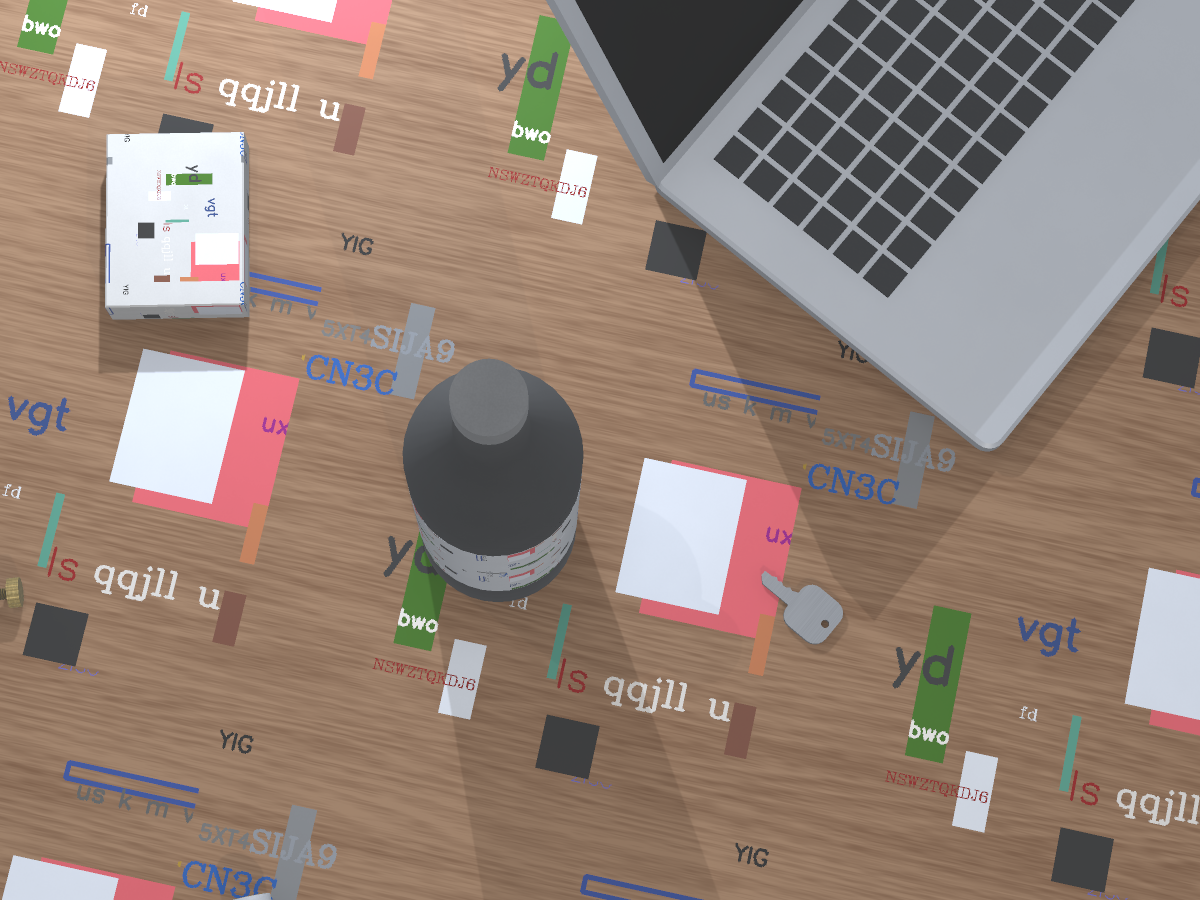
At what distance from the camera does the box at pixel <177, 225> appear? In feet, please. Round it.
Approximately 4 feet.
What's the camera depth reading for the bottle at pixel <495, 480>? In feet, please. Round it.
Approximately 4 feet.
What is the true 3D distance from the bottle at pixel <495, 480> to the key at pixel <806, 609>? In feet, please. Round it.
Approximately 1 foot.
Distance of the key at pixel <806, 609> from the lens? In feet, please. Round it.
Approximately 4 feet.
How far is the point at <649, 77> from where the picture was taken? In feet, please. Round it.
Approximately 4 feet.
Tell me the distance from the camera to the point at <113, 232>. In feet, please. Round it.
Approximately 4 feet.
